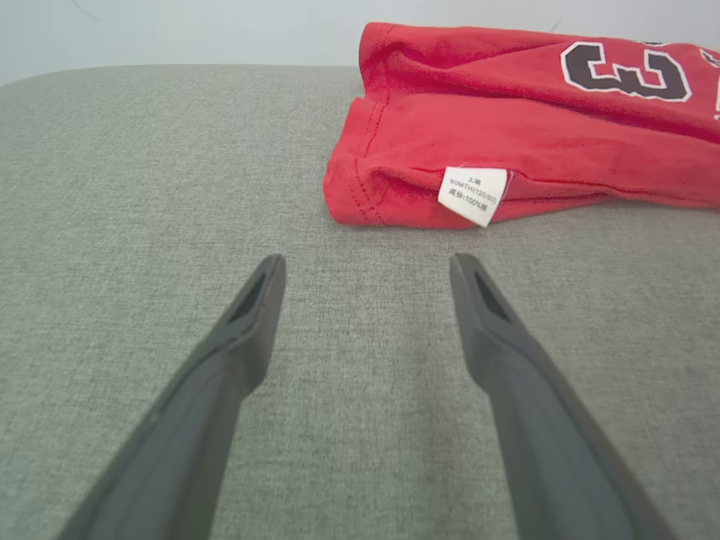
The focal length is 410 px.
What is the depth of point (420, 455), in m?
0.126
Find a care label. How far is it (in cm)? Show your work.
Position in the image: (473, 186)
Edges: (443, 181), (500, 200)
Span in pixels = sqrt((500 - 443)^2 + (200 - 181)^2) = 60 px
Real span: about 2.5 cm
Distance = focal length * real span / span in pixels = 410 * 2.5 / 60 = 17.1 cm
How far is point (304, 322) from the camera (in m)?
0.155
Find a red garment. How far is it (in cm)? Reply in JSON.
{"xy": [615, 118], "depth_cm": 22.8}
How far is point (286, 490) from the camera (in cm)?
12.0
